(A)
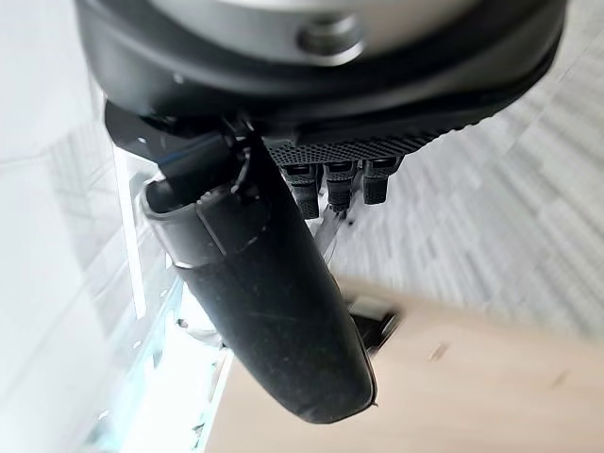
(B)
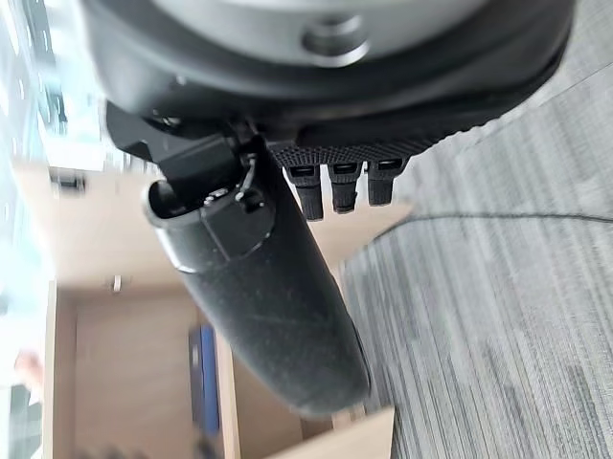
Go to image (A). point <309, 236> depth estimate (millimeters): 66
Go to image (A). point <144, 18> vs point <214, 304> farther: point <214, 304>
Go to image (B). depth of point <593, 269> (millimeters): 460
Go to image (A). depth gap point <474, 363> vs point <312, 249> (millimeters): 50
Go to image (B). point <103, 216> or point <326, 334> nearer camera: point <326, 334>
